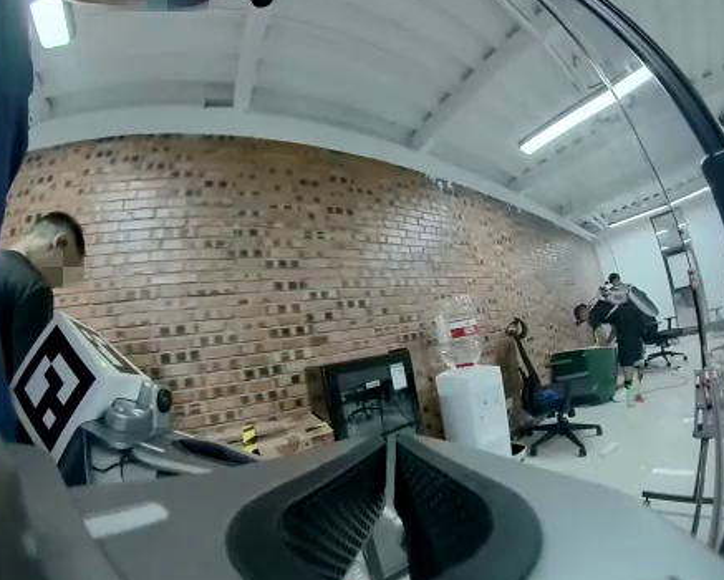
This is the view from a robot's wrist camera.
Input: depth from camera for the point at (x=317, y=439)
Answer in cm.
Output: 74.4 cm
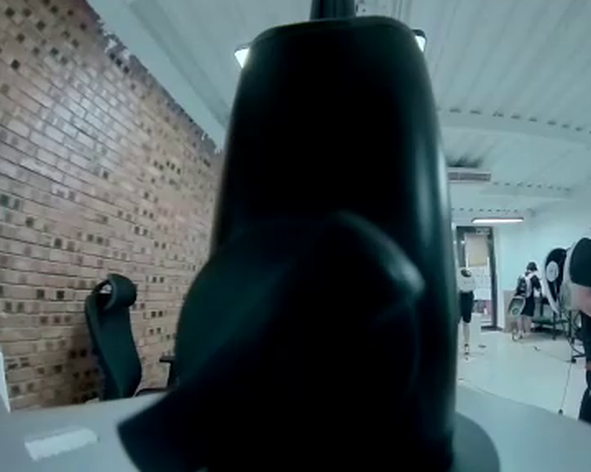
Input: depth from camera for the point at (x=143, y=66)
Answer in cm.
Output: 130.6 cm
